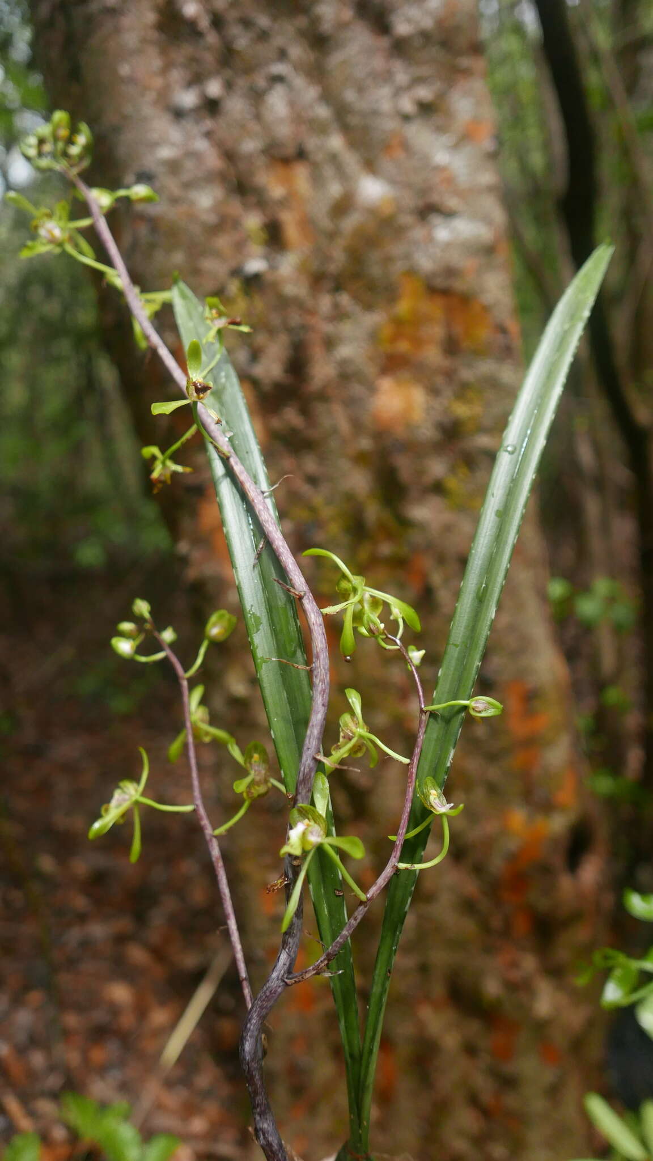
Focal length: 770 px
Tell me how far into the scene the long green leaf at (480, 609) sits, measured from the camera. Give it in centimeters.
22.5 centimetres
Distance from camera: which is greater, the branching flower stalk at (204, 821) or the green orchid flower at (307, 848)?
The branching flower stalk
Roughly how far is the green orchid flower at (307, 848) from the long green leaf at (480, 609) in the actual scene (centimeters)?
8.5 centimetres
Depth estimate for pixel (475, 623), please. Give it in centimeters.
22.5 centimetres
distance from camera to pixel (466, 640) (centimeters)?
22.5 centimetres
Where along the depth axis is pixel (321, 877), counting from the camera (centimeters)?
20.5 centimetres
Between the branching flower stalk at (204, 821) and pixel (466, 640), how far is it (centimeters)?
9.7 centimetres
